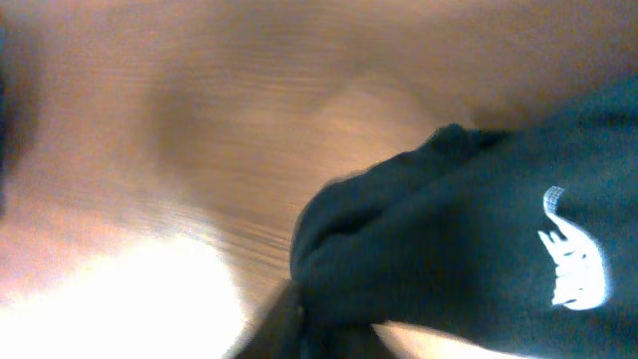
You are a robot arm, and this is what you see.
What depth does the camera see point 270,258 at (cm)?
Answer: It's 31.9 centimeters away.
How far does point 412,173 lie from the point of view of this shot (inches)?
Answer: About 9.7 inches from the camera.
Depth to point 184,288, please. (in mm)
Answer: It's 366 millimeters away.
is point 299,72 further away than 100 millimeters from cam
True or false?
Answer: True.
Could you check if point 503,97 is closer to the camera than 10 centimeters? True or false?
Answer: False.
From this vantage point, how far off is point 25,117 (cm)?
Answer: 49.9 centimeters.
